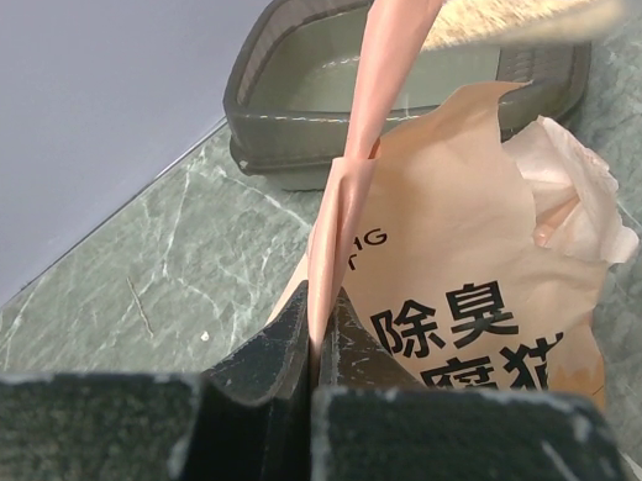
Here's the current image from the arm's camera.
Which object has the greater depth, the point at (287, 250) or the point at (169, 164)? point at (169, 164)
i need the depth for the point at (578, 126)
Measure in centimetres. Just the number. 42.9
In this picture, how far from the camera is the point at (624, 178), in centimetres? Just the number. 38.1
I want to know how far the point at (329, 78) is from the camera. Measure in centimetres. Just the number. 62.5
